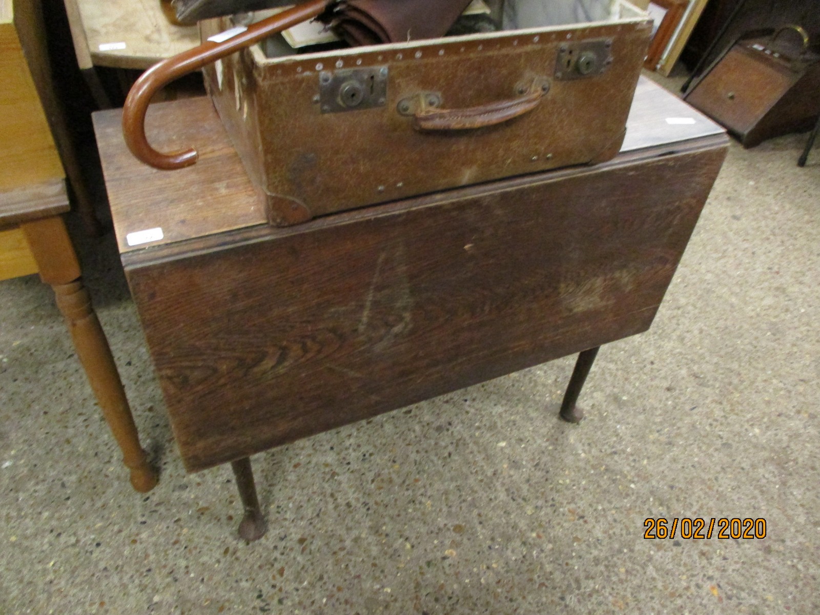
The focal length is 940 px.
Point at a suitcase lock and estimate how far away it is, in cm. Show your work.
Pixel: (352, 88)
Opposite edges: (319, 94), (386, 84)
Apparent size = √((386 - 319)² + (94 - 84)²) = 68 px
Actual size ≈ 8.6 cm
Depth = focal length × actual size / apparent size = 940 × 8.6 / 68 = 118.9 cm
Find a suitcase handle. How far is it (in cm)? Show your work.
Pixel: (476, 113)
Opposite edges: (412, 123), (540, 100)
Apparent size = √((540 - 412)² + (123 - 100)²) = 130 px
Actual size ≈ 17.2 cm
Depth = focal length × actual size / apparent size = 940 × 17.2 / 130 = 124.4 cm
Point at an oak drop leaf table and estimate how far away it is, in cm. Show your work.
Pixel: (389, 281)
Opposite edges: (143, 320), (690, 231)
Apparent size = √((690 - 143)² + (320 - 231)²) = 554 px
Actual size ≈ 84.2 cm
Depth = focal length × actual size / apparent size = 940 × 84.2 / 554 = 142.9 cm
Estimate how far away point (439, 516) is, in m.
1.872
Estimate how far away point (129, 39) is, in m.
1.897
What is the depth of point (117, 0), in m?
2.032
